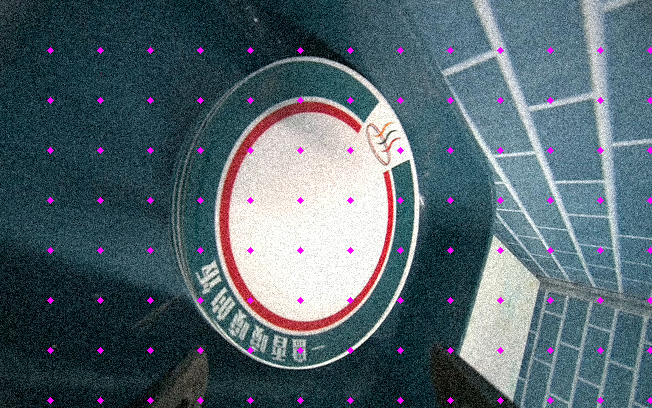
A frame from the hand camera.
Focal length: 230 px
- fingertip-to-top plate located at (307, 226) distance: 79 mm
